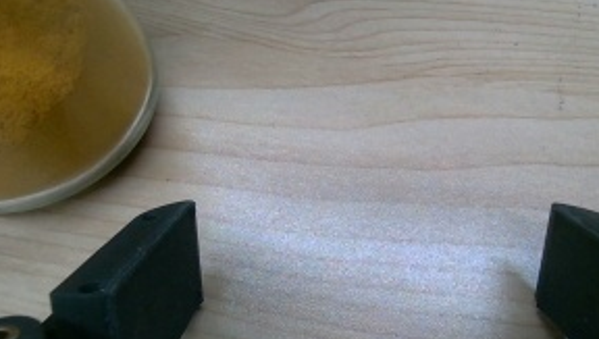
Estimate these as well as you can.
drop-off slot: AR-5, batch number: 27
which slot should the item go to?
slot AR-5

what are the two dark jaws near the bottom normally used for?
they're used for gripping and picking things up.

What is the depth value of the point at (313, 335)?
122 mm

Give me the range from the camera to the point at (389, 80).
164 mm

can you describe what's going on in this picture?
it's a close view of a pale surface with wood grain. part of a round container with something yellow-orange in it shows at the top left, and two dark gripper jaws poke in at the bottom left and right.

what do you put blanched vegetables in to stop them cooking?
ice water

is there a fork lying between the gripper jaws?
no, there's just bare surface between them.

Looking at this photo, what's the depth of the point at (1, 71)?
113 mm

